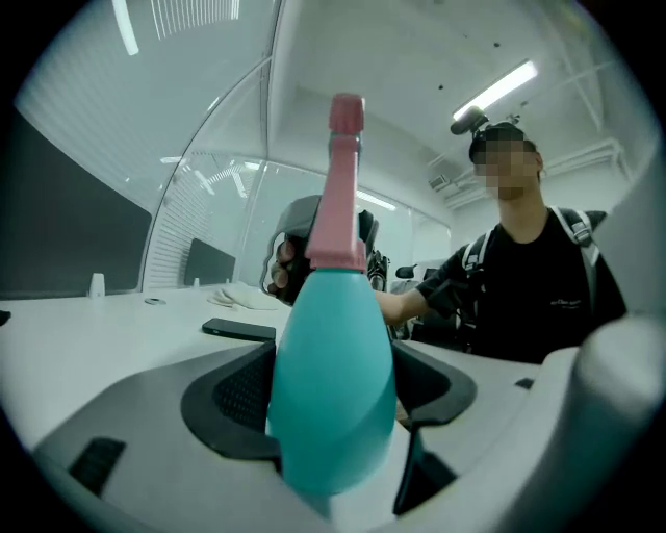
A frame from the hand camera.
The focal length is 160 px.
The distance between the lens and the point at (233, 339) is 24.8 centimeters.
